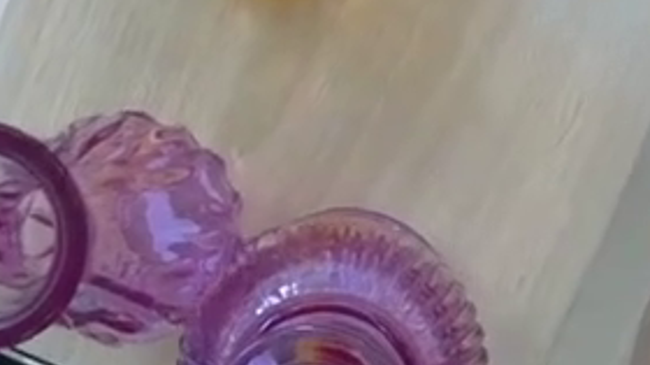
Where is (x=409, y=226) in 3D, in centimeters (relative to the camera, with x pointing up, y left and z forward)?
(-1.3, -2.5, 22.4)

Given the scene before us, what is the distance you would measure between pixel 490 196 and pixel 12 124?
5.89 inches

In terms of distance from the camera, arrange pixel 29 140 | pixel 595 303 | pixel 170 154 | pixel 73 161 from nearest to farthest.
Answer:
pixel 29 140
pixel 73 161
pixel 170 154
pixel 595 303

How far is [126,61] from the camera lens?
0.237 m

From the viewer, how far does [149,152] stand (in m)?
0.177

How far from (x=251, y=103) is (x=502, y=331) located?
0.335 feet

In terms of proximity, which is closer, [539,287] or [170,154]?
[170,154]

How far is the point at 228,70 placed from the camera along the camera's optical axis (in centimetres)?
23.4

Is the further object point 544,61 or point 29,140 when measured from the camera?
point 544,61

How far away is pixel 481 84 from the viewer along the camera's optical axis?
0.227m

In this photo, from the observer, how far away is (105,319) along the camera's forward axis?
0.549 ft

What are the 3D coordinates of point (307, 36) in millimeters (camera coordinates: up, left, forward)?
(43, 5, 232)

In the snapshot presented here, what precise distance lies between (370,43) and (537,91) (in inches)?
2.03

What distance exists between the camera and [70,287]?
0.119m

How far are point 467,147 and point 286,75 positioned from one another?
5.8 centimetres

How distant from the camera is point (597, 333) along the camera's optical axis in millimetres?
361

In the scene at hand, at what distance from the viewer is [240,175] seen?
232 mm

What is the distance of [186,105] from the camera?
0.771 feet

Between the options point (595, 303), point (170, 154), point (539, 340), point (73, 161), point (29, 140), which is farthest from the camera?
point (595, 303)

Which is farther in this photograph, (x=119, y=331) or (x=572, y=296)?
(x=572, y=296)

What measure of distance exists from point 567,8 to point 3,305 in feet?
0.580

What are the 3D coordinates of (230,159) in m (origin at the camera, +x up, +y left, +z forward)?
(0.007, 0.029, 0.233)
